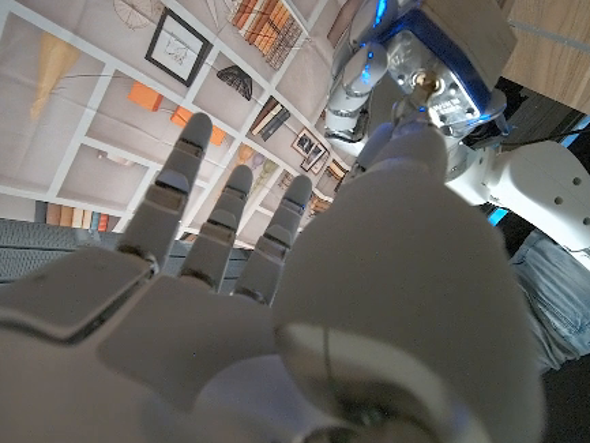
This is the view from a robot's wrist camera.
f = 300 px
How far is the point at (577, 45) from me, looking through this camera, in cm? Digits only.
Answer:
58
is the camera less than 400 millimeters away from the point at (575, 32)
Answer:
no
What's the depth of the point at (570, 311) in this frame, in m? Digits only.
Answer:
1.56
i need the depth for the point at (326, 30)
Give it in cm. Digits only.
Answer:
79
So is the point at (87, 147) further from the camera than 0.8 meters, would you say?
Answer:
no
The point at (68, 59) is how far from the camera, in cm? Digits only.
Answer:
50
